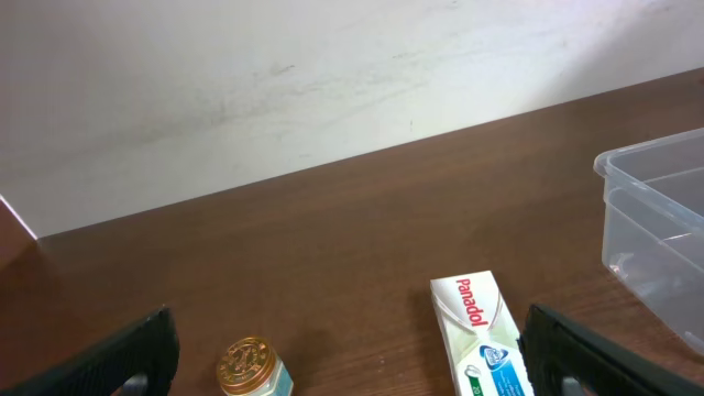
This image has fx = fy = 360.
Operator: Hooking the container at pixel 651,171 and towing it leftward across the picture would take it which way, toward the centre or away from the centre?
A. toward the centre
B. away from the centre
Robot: A
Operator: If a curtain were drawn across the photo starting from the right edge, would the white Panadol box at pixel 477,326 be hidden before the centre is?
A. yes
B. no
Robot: A
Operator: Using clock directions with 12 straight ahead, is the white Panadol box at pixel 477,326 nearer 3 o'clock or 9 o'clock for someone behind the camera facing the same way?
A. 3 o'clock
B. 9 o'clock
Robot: A
